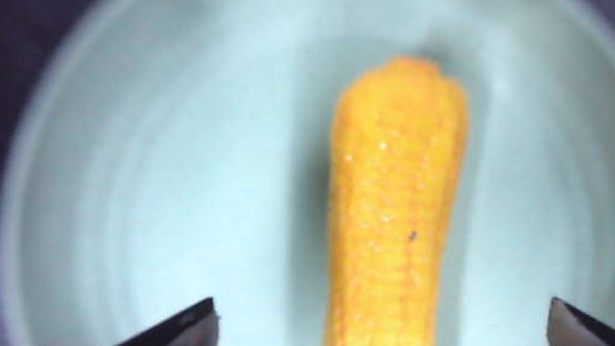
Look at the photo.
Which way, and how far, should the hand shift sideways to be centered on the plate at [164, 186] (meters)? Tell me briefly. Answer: It's 0.074 meters left.
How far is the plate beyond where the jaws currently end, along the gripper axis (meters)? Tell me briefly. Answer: 0.058 meters or so.
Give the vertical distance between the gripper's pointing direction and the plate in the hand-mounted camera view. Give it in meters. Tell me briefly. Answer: It's 0.012 meters up.
